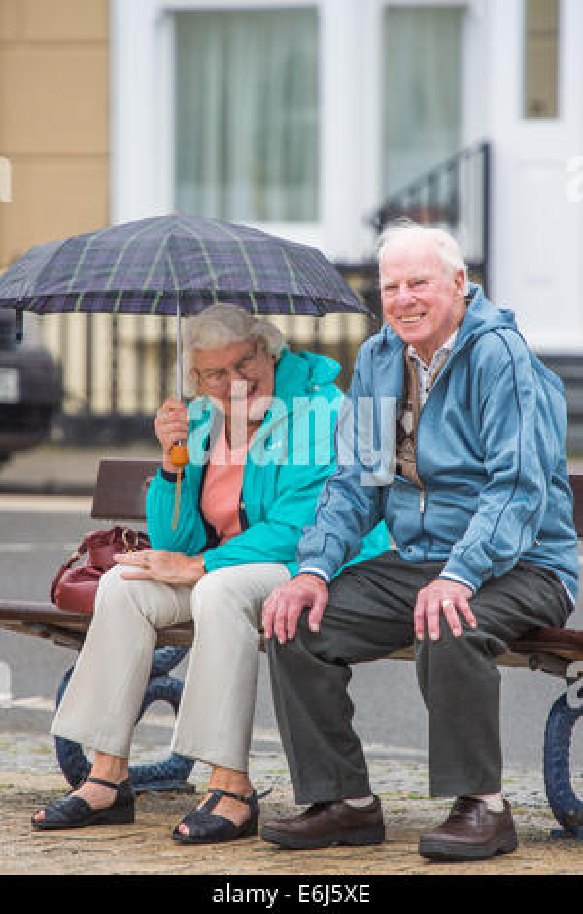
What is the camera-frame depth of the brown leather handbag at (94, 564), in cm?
998.4
